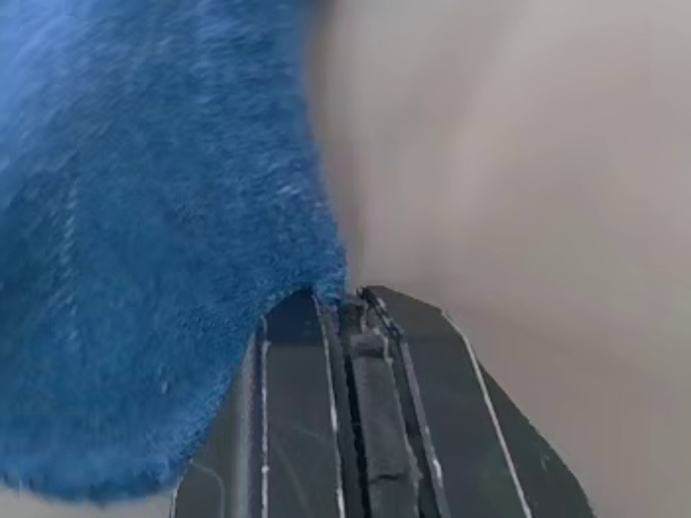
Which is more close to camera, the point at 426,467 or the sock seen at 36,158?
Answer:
point at 426,467
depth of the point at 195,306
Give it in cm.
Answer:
9.9
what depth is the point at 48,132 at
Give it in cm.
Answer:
10.0
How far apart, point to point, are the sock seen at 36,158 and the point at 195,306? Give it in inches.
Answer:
1.2
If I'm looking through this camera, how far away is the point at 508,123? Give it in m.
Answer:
0.109
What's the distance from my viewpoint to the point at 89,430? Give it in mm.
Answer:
97
